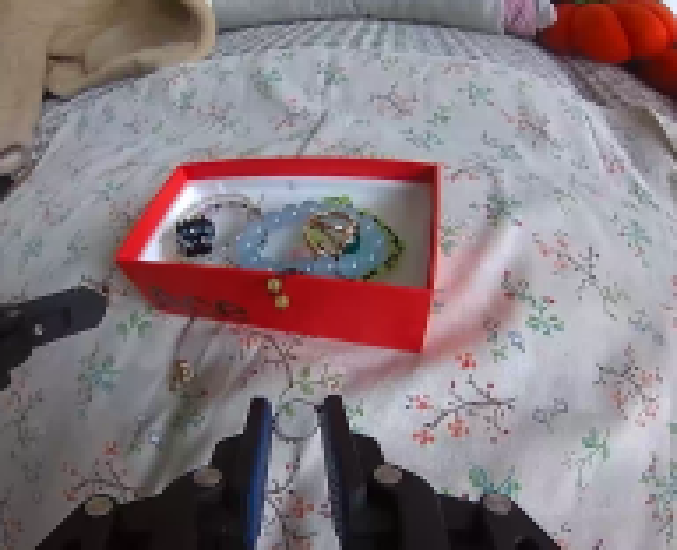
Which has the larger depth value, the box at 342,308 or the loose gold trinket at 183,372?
Of the pair the box at 342,308 and the loose gold trinket at 183,372, the one farther out is the loose gold trinket.
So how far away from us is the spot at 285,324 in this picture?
From the viewpoint of this photo, the spot at 285,324 is 0.194 m away.
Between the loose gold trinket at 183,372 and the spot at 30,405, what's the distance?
The loose gold trinket at 183,372 and the spot at 30,405 sit about 0.139 m from each other.
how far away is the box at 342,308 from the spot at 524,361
The spot at 524,361 and the box at 342,308 are 0.106 m apart.
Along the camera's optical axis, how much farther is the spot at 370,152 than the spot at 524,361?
Subtracting the depth of the spot at 524,361 from that of the spot at 370,152 gives 0.125 m.
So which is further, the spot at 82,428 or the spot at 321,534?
Depth comparison of the spot at 82,428 and the spot at 321,534: the farther is the spot at 82,428.
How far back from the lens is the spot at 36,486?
The distance between the lens and the spot at 36,486 is 0.139 m.
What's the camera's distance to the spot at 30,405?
The photo places the spot at 30,405 at a depth of 0.181 m.
